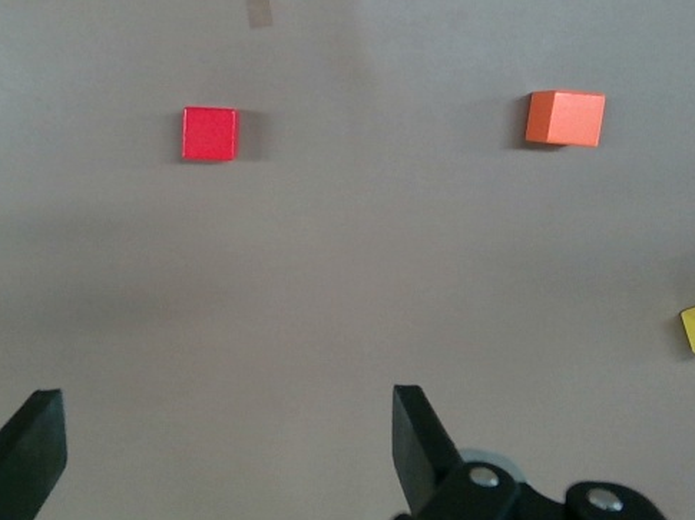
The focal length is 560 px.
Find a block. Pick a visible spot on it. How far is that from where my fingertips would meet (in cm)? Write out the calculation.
Where the fingertips would meet: pixel (232, 398), depth ≈ 16.4 cm
Block: pixel (566, 118), depth ≈ 51.5 cm
Ahead = object depth − fingertip depth = 51.5 − 16.4 = 35.1 cm
Right of the fingertips ≈ 29.0 cm
Down from the fingertips ≈ -12.8 cm
Straight-line distance = √(ahead² + right² + down²) = √(35.1² + 29.0² + (-12.8)²) = 47.3 cm
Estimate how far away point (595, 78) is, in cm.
55.1
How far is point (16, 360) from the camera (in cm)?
60.5
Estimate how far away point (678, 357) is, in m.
0.59
